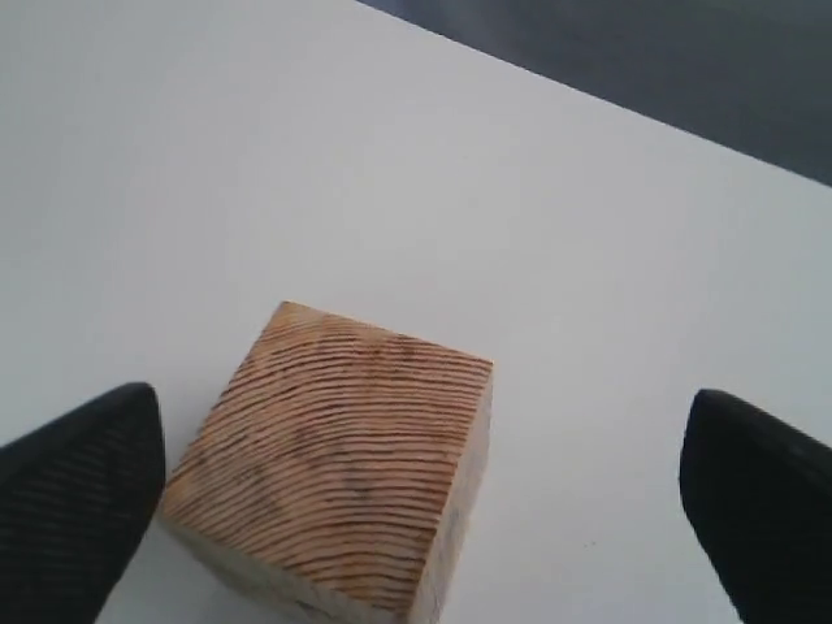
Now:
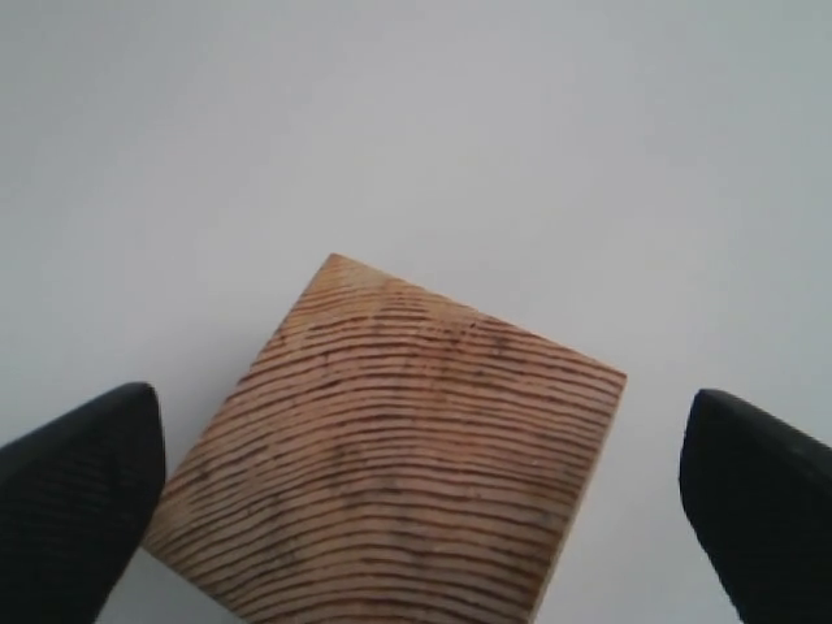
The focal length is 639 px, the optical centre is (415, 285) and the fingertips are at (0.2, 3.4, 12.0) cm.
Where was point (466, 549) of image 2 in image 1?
[395, 482]
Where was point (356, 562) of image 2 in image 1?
[321, 502]
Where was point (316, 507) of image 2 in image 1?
[288, 471]
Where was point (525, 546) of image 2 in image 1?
[433, 475]
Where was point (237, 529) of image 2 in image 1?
[231, 493]
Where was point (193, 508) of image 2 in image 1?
[195, 485]
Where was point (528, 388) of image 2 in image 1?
[429, 377]
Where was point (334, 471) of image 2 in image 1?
[298, 446]
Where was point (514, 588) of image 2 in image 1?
[428, 501]
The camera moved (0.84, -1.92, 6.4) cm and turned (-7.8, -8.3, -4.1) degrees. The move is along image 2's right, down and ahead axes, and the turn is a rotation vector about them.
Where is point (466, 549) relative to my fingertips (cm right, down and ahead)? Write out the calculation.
Same point in image 1: (395, 482)
Lens distortion: small
With the camera's turn undone = (395, 482) rotated by (7.8, 8.3, 4.1) degrees = (476, 392)
Parallax in y = 392 − 549 = -157 px
Pixels from centre = 392 − 285 = 107 px
Depth = (focal length × move down − pixels from centre × move ahead) / parallax = (639 × (-1.92) − 107 × 6.4) / (-157) = (-1226.88 − 684.8) / (-157) = -1911.68 / (-157) = 12.2 cm
Right of the camera = (x − centre x) × depth / focal length = (466 − 415) × 12.2 / 639 = 1.0 cm
Down from the camera = (y − centre y) × depth / focal length = (549 − 285) × 12.2 / 639 = 5.0 cm
From the fingertips = (right, down, depth) − fingertips = (1.0, 5.0, 12.2) − (0.2, 3.4, 12.0) = (0.8, 1.6, 0.2) cm
Between the fingers? maybe
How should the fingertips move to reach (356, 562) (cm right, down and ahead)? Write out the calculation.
Same point in image 1: (321, 502)
Lens distortion: small
With the camera's turn undone = (321, 502) rotated by (7.8, 8.3, 4.1) degrees = (404, 403)
Parallax in y = 403 − 562 = -159 px
Pixels from centre = 403 − 285 = 118 px
Depth = (focal length × move down − pixels from centre × move ahead) / parallax = (639 × (-1.92) − 118 × 6.4) / (-159) = (-1226.88 − 755.2) / (-159) = -1982.08 / (-159) = 12.5 cm
Right of the camera = (x − centre x) × depth / focal length = (356 − 415) × 12.5 / 639 = -1.2 cm
Down from the camera = (y − centre y) × depth / focal length = (562 − 285) × 12.5 / 639 = 5.4 cm
From the fingertips = (right, down, depth) − fingertips = (-1.2, 5.4, 12.5) − (0.2, 3.4, 12.0) = (-1.4, 2.0, 0.5) cm
Between the fingers? no
